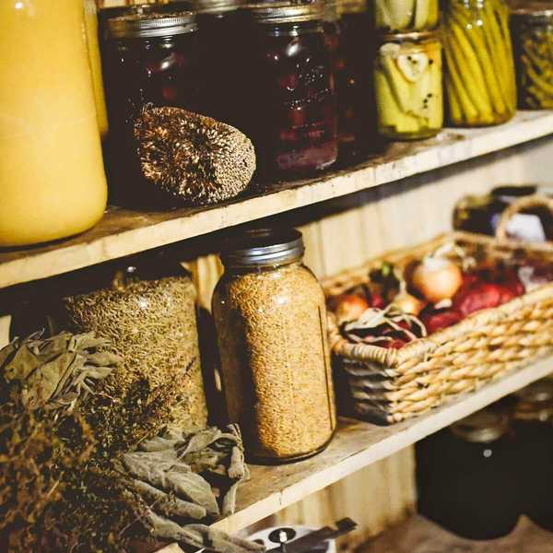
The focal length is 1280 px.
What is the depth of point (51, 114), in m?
1.047
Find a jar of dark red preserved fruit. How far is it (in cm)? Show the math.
Pixel: (146, 80)
Edges: (118, 202), (162, 14)
Span in the image = √((162 - 118)² + (202 - 14)²) = 193 px
True span ≈ 17.5 cm
Distance from the camera = focal length · true span / span in the image = 1280 · 17.5 / 193 = 116.1 cm
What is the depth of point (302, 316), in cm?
124.5
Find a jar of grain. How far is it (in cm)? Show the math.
Pixel: (274, 347)
Edges: (259, 231), (288, 460)
Span in the image = √((288 - 259)² + (460 - 231)²) = 231 px
True span ≈ 22.5 cm
Distance from the camera = focal length · true span / span in the image = 1280 · 22.5 / 231 = 124.7 cm
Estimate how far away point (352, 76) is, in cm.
130.9
